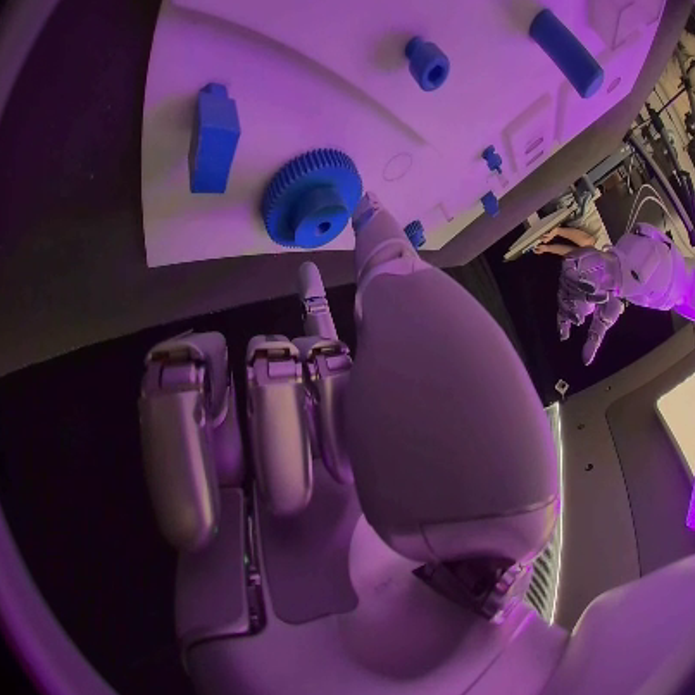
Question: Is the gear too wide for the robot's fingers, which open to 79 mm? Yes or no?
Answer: no

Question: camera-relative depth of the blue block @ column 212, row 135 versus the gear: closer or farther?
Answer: closer

